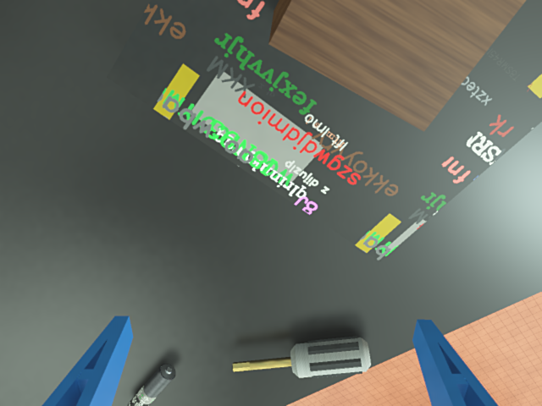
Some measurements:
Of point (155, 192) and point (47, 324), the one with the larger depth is point (47, 324).
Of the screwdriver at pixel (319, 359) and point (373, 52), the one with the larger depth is the screwdriver at pixel (319, 359).
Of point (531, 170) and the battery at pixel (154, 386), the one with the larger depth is the battery at pixel (154, 386).
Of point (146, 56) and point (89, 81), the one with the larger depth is point (89, 81).
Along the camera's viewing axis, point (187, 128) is 170 mm out.
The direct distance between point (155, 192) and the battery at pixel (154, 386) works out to 127 mm.
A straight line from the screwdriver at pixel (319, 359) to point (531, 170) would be 138 mm long.
